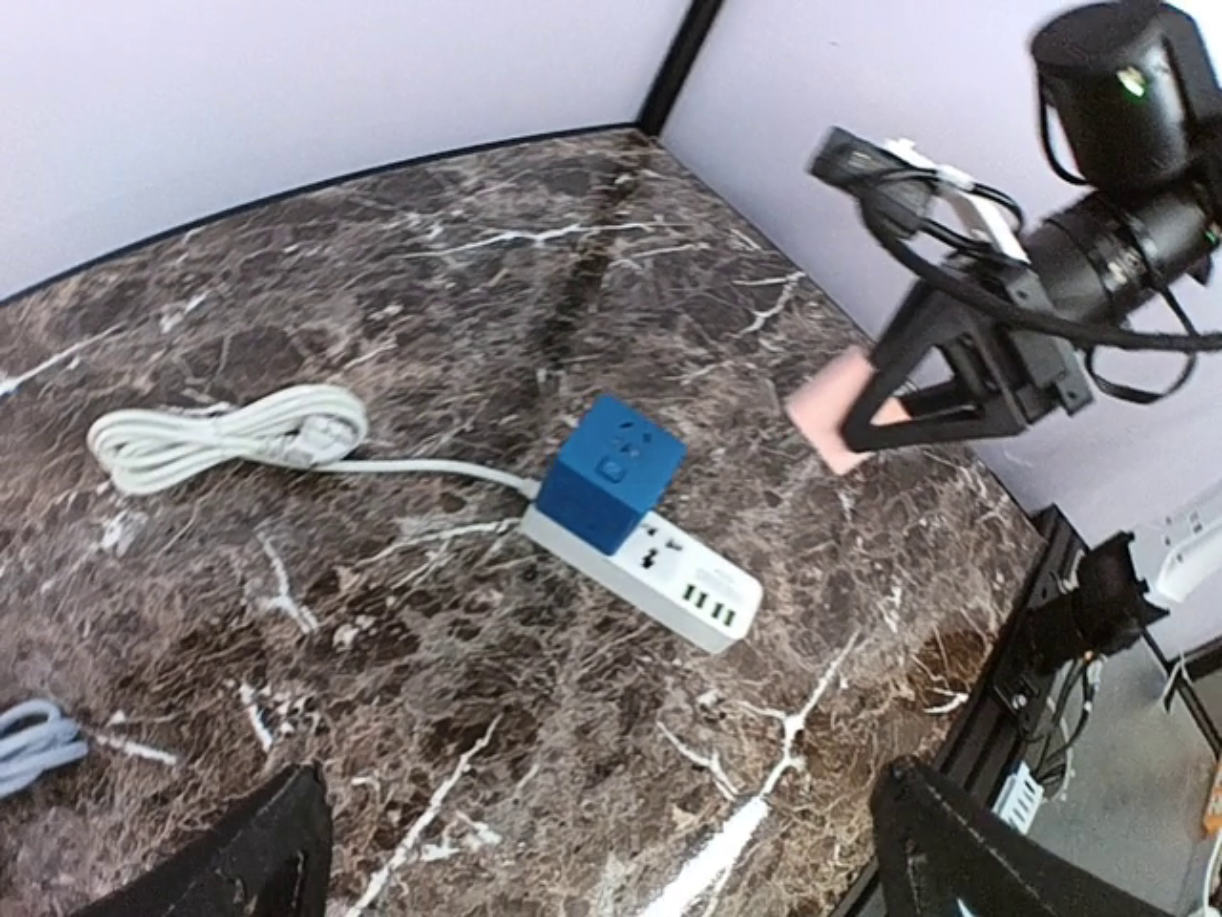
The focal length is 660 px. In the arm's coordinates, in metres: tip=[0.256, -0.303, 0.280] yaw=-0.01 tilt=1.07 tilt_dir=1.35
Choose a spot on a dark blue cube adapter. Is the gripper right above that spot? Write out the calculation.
Dark blue cube adapter: pixel (617, 463)
Going straight down, the gripper lands at: (435, 839)
Offset right in the image ≈ 0.070 m
Offset up in the image ≈ 0.194 m
Image right, in the arm's axes = (cos(yaw), sin(yaw)) = (cos(-0.01), sin(-0.01)) = (1.000, -0.010)
Image up, in the arm's axes = (-sin(yaw), cos(yaw)) = (0.010, 1.000)
Move = offset right * image right + offset up * image up = 0.070 * (1.000, -0.010) + 0.194 * (0.010, 1.000) = (0.072, 0.193) m
Goal = tip + move = (0.256, -0.303) + (0.072, 0.193) = (0.328, -0.110) m
Distance to move = sqrt(0.072^2 + 0.193^2) = 0.206 m
Lined up (within 0.02 m)? 0.206 >= 0.02, so no
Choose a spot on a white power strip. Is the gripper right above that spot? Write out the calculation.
White power strip: pixel (663, 572)
Going straight down, the gripper lands at: (435, 839)
Offset right in the image ≈ 0.123 m
Offset up in the image ≈ 0.164 m
Image right, in the arm's axes = (cos(yaw), sin(yaw)) = (cos(-0.01), sin(-0.01)) = (1.000, -0.010)
Image up, in the arm's axes = (-sin(yaw), cos(yaw)) = (0.010, 1.000)
Move = offset right * image right + offset up * image up = 0.123 * (1.000, -0.010) + 0.164 * (0.010, 1.000) = (0.125, 0.163) m
Goal = tip + move = (0.256, -0.303) + (0.125, 0.163) = (0.381, -0.140) m
Distance to move = sqrt(0.125^2 + 0.163^2) = 0.205 m
Lined up (within 0.02 m)? 0.205 >= 0.02, so no
